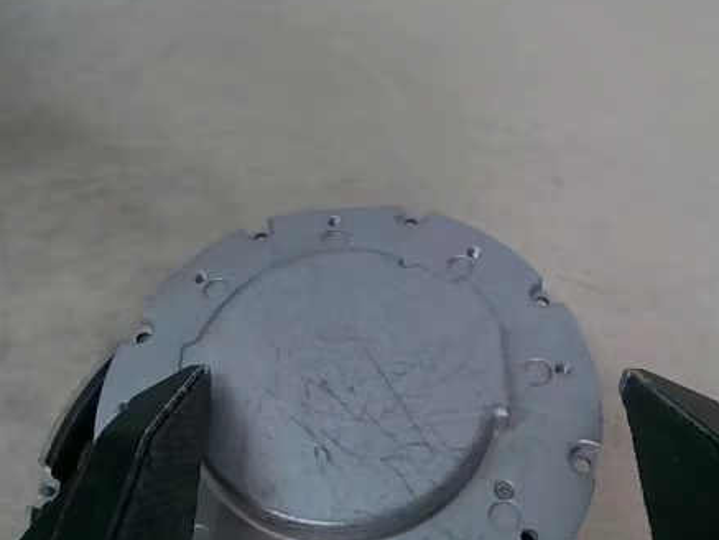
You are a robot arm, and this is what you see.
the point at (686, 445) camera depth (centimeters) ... 8.2
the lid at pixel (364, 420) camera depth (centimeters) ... 9.5
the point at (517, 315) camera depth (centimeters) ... 10.7
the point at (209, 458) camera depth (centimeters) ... 9.5
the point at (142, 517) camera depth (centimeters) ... 6.9
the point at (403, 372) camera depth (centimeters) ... 9.9
